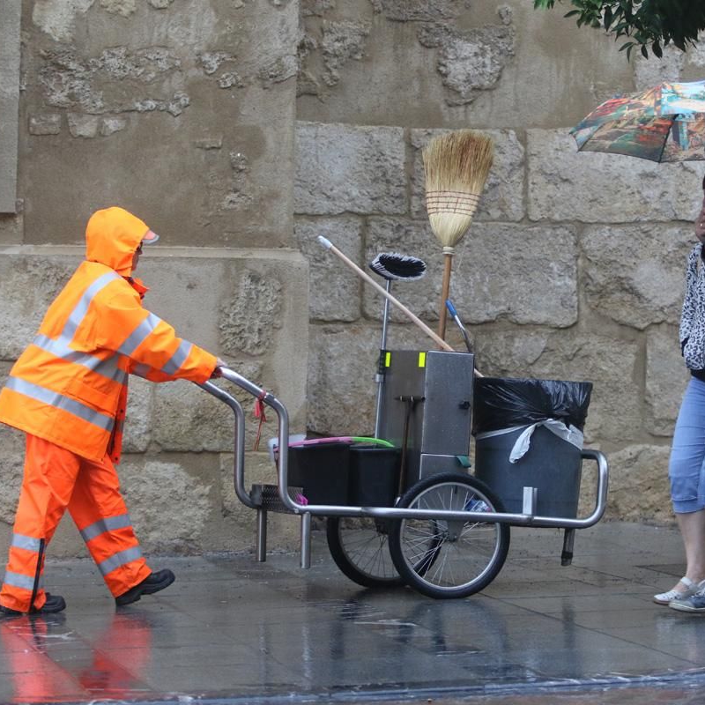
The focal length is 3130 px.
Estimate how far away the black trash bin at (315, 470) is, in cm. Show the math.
Endpoints: (319, 443), (319, 505)
Real size ≈ 24.5 cm
Apparent size = 505 − 443 = 62 px
Depth = focal length × real size / apparent size = 3130 × 24.5 / 62 = 1236.9 cm
